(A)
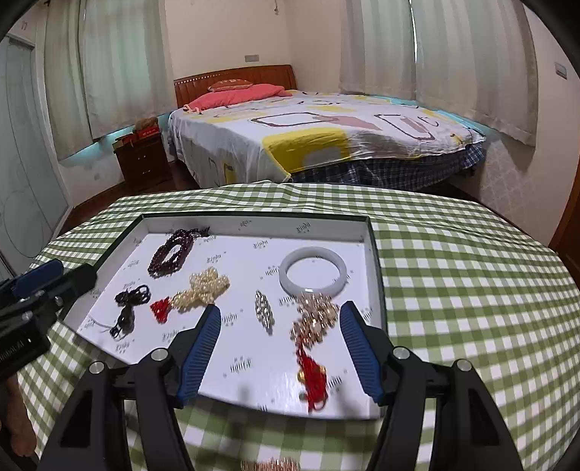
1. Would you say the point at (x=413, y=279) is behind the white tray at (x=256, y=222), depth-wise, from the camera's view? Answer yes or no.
no
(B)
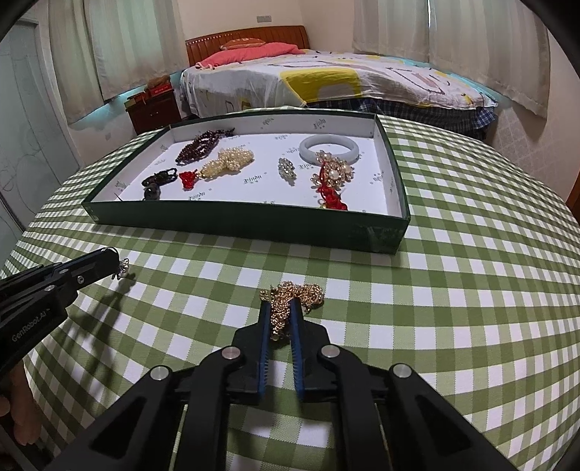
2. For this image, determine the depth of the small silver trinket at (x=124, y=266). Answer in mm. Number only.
149
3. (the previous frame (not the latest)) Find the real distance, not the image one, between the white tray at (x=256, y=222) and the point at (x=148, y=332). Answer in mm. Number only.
179
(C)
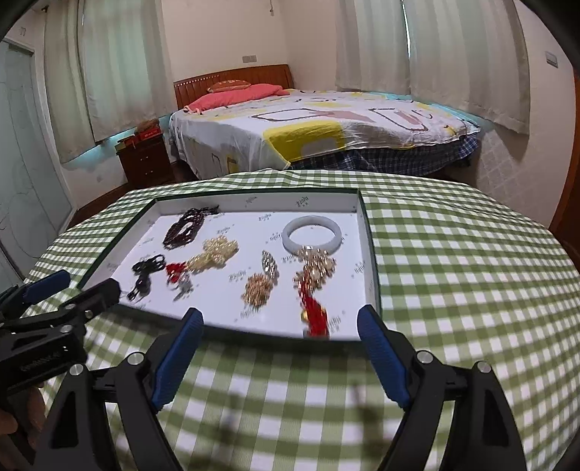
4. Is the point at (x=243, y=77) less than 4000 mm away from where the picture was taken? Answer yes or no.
yes
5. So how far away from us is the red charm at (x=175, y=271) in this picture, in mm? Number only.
238
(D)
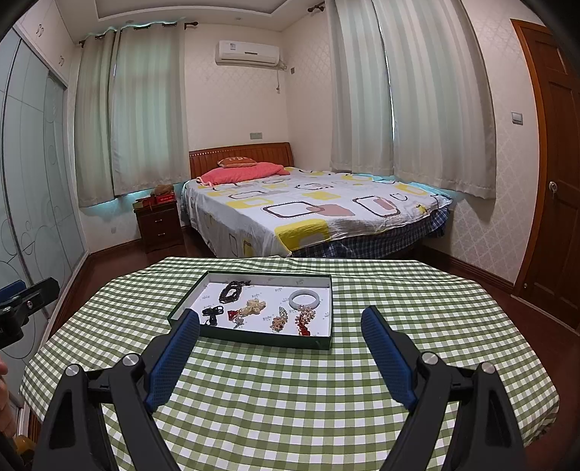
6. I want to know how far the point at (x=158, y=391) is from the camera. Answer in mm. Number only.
59
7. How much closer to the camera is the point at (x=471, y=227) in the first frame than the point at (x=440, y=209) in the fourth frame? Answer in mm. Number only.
1032
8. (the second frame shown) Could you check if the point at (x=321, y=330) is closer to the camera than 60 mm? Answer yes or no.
no
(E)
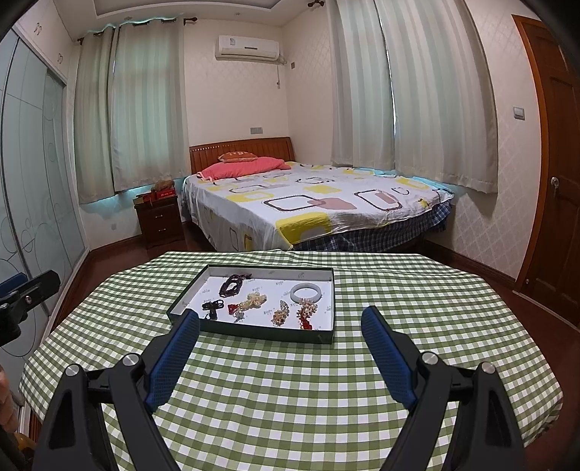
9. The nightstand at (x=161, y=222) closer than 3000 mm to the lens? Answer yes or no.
yes
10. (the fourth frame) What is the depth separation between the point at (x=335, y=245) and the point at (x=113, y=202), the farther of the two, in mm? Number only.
1117
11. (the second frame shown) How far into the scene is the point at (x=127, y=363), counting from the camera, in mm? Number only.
106
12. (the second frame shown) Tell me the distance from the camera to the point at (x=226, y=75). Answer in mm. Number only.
689
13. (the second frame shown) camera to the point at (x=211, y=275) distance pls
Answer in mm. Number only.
152
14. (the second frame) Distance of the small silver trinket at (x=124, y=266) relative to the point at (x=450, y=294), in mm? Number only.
241
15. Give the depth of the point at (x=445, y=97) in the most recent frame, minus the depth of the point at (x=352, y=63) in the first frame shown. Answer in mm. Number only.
-373
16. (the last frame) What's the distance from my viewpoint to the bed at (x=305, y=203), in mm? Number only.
1003
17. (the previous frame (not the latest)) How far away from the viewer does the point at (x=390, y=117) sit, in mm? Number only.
1661
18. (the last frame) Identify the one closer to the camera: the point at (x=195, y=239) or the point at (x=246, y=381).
point at (x=246, y=381)
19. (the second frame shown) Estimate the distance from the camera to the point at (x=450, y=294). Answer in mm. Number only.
126
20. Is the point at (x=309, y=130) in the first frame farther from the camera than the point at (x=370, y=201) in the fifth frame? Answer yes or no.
no
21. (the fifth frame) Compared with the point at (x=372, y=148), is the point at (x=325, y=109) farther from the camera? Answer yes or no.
yes
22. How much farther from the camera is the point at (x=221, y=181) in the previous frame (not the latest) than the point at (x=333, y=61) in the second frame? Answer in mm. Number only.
1438
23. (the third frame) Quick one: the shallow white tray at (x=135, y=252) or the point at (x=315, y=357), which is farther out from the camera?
shallow white tray at (x=135, y=252)
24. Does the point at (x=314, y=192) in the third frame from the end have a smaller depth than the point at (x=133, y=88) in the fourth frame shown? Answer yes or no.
yes
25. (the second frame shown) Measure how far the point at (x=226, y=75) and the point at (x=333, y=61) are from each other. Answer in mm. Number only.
420
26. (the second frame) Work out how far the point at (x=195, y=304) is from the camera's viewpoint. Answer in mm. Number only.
136
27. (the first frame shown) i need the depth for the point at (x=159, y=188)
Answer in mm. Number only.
1793
